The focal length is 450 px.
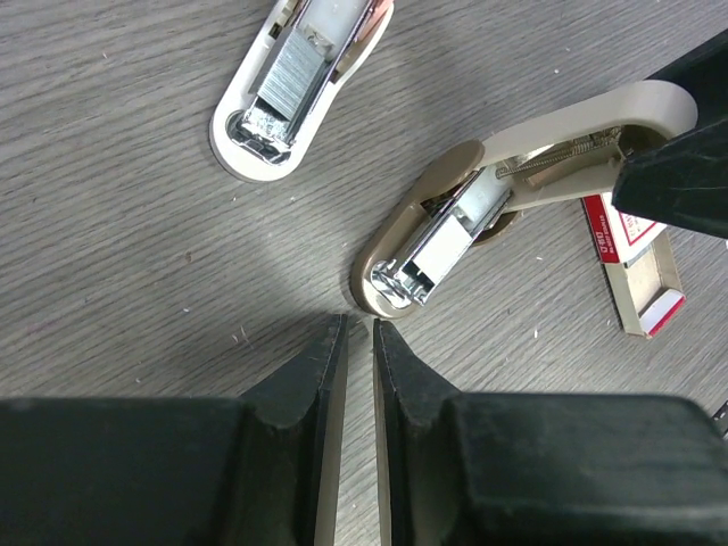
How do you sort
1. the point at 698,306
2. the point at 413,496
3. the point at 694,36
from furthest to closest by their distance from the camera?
the point at 698,306 > the point at 694,36 > the point at 413,496

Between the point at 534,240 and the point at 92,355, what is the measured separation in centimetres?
16.6

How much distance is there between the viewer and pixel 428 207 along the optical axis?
0.486 ft

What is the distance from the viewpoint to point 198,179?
0.128m

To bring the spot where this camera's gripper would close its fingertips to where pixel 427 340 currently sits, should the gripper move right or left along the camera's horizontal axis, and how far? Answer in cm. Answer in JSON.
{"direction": "right", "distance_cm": 2.6}

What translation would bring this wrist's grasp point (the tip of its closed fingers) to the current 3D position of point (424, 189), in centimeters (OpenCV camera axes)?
(2.3, -4.6, 0.3)

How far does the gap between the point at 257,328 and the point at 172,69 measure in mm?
78

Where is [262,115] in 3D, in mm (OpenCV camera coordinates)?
(-28, -44, 122)

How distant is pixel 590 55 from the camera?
0.640 ft

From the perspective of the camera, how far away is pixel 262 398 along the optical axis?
79 millimetres

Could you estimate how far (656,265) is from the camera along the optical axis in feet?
0.747

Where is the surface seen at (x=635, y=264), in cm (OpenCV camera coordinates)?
(13.4, -0.5, 21.8)

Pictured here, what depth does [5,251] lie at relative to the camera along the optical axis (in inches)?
4.31

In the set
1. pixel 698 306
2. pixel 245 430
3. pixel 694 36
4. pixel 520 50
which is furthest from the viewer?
pixel 698 306

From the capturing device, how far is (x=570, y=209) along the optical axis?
0.198 m

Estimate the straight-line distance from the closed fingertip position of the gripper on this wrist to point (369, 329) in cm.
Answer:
0.9

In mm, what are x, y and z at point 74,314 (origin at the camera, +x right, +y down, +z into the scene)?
(-77, 10, 117)

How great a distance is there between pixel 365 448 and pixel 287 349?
1.94 inches

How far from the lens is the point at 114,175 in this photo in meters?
0.119

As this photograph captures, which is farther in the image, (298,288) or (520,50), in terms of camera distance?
(520,50)

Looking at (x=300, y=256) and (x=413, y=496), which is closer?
(x=413, y=496)

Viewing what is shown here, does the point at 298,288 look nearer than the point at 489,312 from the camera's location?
Yes

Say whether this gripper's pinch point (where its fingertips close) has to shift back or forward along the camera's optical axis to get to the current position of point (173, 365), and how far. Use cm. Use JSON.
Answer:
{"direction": "back", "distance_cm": 2.0}

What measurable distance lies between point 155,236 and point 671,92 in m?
0.136

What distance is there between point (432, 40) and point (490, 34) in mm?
28

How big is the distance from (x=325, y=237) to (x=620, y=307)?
15.6 cm

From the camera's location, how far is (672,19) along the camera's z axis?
0.218 metres
